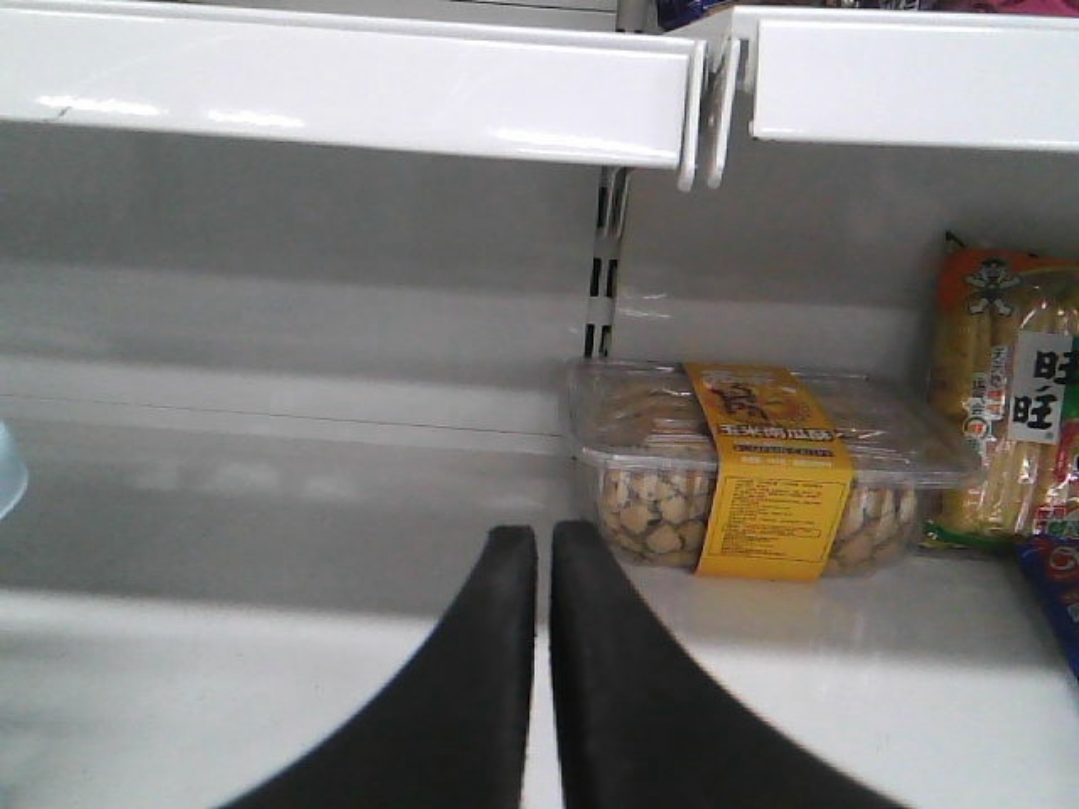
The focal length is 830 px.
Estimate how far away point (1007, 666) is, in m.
0.447
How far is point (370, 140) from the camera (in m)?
0.207
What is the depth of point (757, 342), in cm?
59.6
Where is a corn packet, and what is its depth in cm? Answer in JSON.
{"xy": [1012, 396], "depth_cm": 53.5}
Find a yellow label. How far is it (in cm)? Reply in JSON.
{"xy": [759, 464], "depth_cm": 45.4}
